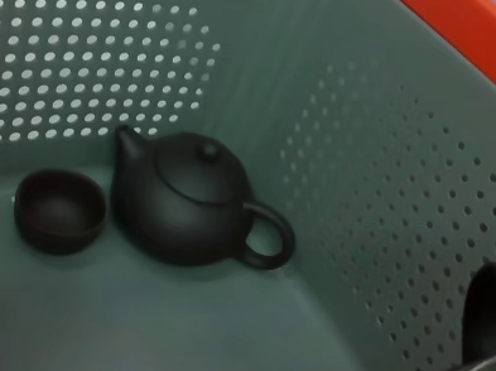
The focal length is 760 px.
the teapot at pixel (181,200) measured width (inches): 3.3
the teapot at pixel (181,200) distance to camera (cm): 39.3
